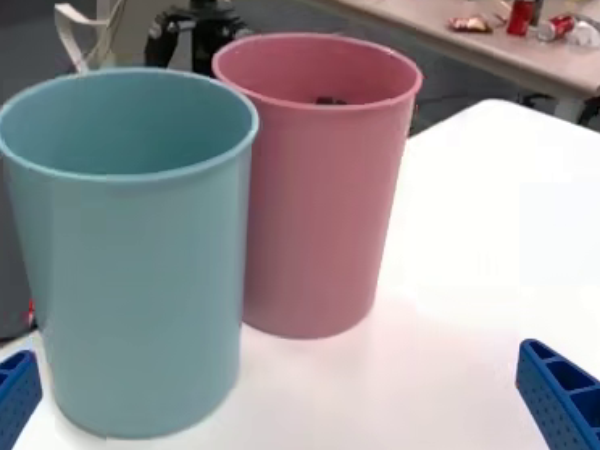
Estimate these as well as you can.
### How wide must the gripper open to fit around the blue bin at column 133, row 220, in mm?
Around 142 mm, I'd say.

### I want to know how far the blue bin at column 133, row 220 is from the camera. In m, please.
0.347 m.

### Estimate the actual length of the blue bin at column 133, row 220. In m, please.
0.263 m end to end.

